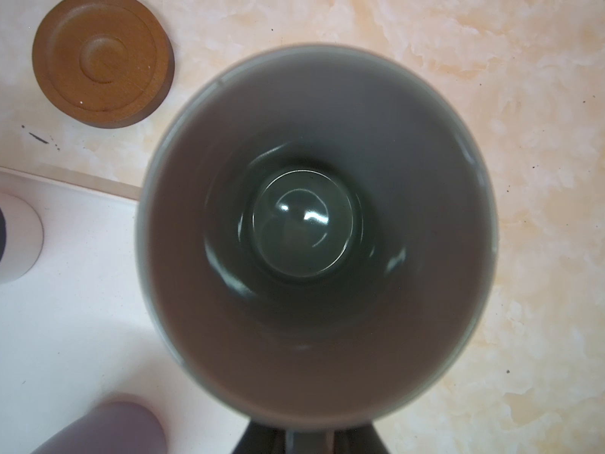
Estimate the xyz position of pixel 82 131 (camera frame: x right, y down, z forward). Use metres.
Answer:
(-0.189, -0.077, 0.220)

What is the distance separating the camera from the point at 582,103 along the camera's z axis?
24.3 centimetres

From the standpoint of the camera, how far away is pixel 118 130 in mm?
222

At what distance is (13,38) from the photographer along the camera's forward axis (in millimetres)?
220

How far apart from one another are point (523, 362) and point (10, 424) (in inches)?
16.86

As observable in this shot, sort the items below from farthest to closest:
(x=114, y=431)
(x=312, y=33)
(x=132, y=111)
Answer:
(x=312, y=33) → (x=132, y=111) → (x=114, y=431)

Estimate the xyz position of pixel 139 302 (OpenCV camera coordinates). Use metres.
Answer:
(-0.134, 0.058, 0.216)

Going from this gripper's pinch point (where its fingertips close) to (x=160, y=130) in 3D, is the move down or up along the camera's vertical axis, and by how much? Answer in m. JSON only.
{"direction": "up", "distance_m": 0.126}

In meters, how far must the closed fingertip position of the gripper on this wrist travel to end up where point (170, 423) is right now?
0.19

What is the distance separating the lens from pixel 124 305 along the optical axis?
0.21 meters

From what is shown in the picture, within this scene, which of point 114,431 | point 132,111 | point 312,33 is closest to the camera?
point 114,431

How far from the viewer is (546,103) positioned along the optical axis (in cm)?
24.1

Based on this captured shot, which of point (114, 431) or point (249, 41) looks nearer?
point (114, 431)

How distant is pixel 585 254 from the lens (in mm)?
238

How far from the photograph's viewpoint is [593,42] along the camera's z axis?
0.25 meters

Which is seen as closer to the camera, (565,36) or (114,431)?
(114,431)

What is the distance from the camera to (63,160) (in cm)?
21.9

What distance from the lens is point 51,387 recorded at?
21.1cm

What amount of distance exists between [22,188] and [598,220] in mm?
519

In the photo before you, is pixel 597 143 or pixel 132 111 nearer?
pixel 132 111

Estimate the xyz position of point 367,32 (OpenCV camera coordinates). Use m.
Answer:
(0.062, -0.174, 0.235)

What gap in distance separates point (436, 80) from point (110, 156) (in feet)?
1.00

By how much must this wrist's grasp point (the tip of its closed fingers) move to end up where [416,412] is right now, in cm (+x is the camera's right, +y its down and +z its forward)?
(9.9, 10.4, 13.0)

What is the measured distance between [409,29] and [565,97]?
0.17 meters

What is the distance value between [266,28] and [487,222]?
0.25 m

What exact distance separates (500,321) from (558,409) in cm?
9.0

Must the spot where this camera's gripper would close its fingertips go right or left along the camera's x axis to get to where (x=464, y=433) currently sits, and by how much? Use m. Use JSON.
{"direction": "right", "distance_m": 0.142}
